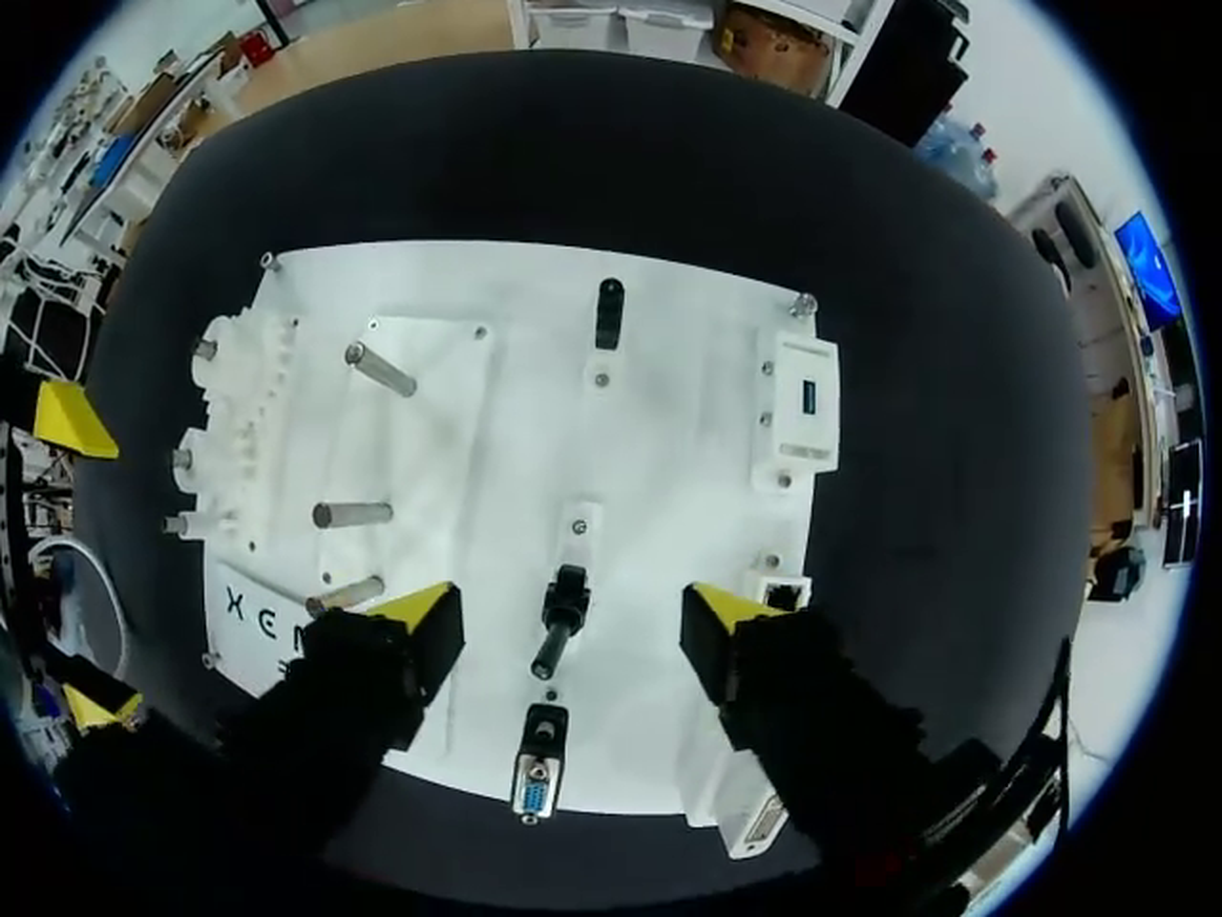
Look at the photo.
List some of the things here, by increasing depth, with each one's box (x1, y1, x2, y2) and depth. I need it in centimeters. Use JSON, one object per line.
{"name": "metal peg", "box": [311, 502, 393, 529], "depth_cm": 9.9}
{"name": "metal peg", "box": [344, 342, 416, 397], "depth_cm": 10.6}
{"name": "black plastic part", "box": [596, 277, 624, 352], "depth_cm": 10.9}
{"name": "metal peg", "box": [306, 575, 384, 619], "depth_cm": 11.3}
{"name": "black plastic part", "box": [519, 703, 569, 762], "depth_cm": 11.3}
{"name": "white assembly board", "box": [204, 243, 813, 814], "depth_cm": 14.5}

